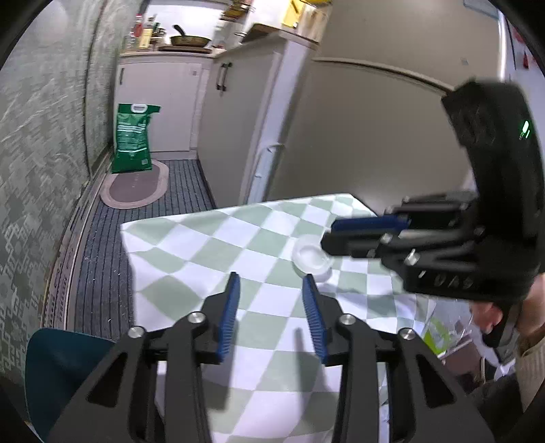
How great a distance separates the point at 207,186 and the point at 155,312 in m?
1.081

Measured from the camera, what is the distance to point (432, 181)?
20.5 centimetres

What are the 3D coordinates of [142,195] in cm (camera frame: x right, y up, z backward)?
(-63.9, 14.9, -89.4)

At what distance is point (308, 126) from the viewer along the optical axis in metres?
0.416

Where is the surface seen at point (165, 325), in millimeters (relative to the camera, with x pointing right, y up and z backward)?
(-61, -58, -101)

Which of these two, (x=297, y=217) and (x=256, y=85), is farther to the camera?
(x=256, y=85)

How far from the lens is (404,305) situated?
0.155 m

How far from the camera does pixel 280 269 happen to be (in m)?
0.176

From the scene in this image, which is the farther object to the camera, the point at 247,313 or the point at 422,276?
the point at 247,313

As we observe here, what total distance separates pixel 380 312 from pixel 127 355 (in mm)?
174

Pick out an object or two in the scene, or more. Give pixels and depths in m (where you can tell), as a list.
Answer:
- green-and-white checked tablecloth (204,245): 0.169 m
- dish (312,257): 0.190 m
- beige fridge (375,130): 0.269 m
- green sack (133,143): 0.951 m
- oval mat (136,186): 0.937 m
- teal chair (65,368)

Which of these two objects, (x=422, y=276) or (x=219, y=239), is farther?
(x=219, y=239)

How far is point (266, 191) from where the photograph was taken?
615mm

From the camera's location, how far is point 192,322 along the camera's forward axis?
0.232 ft

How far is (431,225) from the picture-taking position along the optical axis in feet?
0.400

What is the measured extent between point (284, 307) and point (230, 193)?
588mm

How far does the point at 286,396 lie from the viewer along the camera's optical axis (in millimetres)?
85

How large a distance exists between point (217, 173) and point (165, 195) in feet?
1.082
